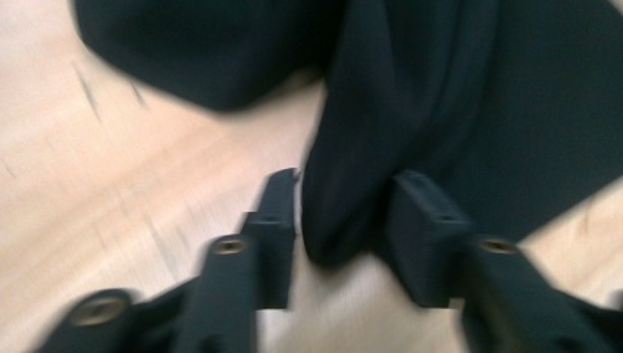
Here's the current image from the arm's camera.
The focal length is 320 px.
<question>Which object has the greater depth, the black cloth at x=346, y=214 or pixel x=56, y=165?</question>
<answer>pixel x=56, y=165</answer>
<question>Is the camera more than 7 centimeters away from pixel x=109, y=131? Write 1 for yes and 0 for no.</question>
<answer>1</answer>
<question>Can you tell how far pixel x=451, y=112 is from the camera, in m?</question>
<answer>roughly 0.113 meters</answer>
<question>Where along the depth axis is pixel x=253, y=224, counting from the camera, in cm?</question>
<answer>roughly 7.5 centimeters</answer>
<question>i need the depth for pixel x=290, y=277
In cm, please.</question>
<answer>roughly 7.6 centimeters</answer>
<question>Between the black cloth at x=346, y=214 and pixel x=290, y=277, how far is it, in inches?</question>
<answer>roughly 1.1 inches</answer>
